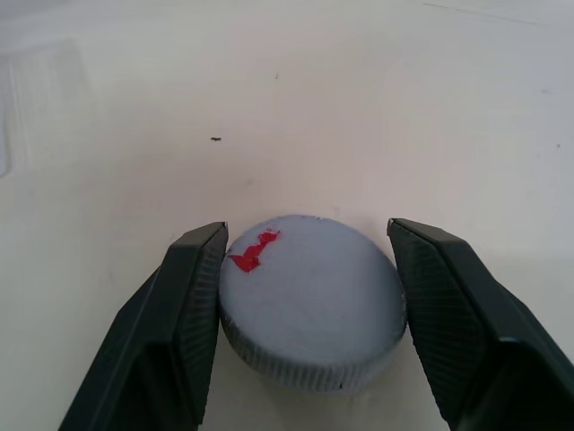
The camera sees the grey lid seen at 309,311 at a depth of 8 centimeters.
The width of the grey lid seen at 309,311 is 4 centimeters.
